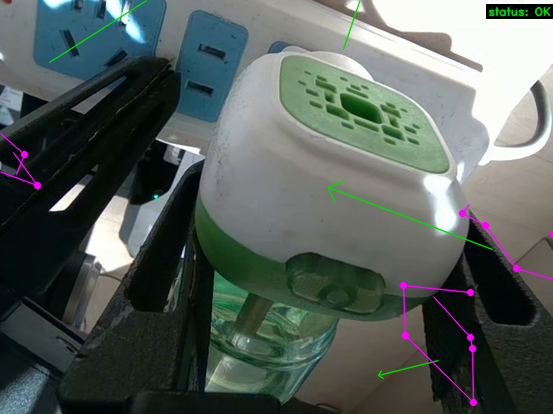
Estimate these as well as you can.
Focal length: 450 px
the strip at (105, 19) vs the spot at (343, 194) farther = the strip at (105, 19)
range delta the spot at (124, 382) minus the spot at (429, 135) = -1.2 in
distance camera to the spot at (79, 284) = 17.6 in
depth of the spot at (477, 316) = 3.3 in
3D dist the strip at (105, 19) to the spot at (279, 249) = 4.3 in
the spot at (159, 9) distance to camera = 5.7 in
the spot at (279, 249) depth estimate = 3.4 in
